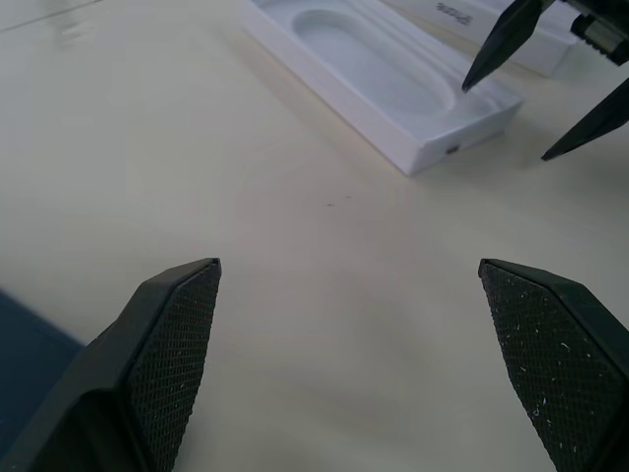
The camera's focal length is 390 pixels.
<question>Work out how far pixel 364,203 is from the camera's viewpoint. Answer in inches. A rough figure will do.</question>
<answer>I'd say 8 in.</answer>
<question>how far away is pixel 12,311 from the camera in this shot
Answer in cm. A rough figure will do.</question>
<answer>Roughly 14 cm from the viewpoint.</answer>
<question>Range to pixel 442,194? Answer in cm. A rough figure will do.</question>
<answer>Roughly 22 cm.</answer>
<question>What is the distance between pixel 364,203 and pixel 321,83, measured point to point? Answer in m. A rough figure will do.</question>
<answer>Around 0.09 m.</answer>
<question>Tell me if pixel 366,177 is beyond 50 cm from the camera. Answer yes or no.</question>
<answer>No</answer>
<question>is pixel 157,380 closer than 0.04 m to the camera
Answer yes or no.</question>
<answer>No</answer>
